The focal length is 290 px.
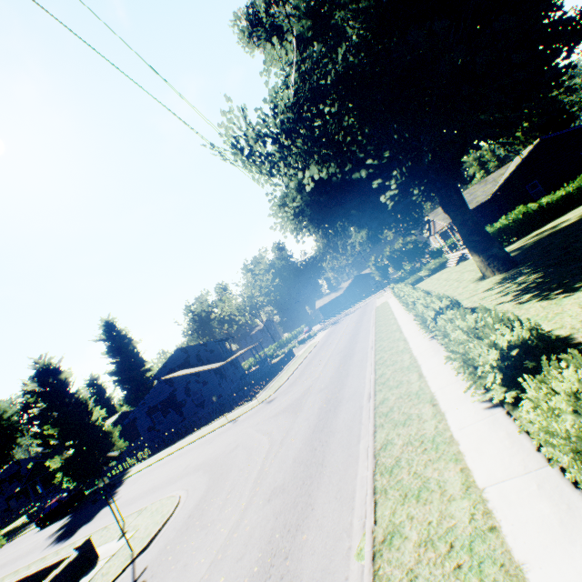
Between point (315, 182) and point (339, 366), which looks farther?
point (315, 182)

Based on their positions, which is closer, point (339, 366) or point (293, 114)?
point (293, 114)

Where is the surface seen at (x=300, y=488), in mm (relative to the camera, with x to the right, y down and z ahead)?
(261, 5408, 7957)

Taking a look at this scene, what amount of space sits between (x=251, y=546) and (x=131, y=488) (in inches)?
757

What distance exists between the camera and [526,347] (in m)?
6.16

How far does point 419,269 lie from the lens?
50.5 metres

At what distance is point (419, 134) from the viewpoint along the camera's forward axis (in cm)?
1273

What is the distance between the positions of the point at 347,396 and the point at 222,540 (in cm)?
698

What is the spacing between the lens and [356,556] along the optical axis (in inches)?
195

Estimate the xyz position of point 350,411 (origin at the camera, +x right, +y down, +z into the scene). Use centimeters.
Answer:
(226, 457, 1103)

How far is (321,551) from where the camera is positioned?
5496 mm

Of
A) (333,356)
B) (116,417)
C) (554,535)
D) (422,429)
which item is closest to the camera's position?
(554,535)

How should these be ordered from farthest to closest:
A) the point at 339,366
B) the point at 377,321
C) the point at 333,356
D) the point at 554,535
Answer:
the point at 377,321 > the point at 333,356 > the point at 339,366 > the point at 554,535

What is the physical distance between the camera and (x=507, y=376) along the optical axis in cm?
611

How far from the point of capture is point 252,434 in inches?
623

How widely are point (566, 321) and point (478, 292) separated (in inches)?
350

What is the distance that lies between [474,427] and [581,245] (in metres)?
13.4

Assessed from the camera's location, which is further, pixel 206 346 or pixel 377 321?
pixel 206 346

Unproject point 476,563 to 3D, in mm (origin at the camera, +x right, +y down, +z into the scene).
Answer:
(2368, 3468, 3705)

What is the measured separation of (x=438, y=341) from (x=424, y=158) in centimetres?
732

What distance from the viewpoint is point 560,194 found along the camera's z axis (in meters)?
25.1

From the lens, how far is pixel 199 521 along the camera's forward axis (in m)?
9.62

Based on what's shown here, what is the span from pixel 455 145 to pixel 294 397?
17.0 m
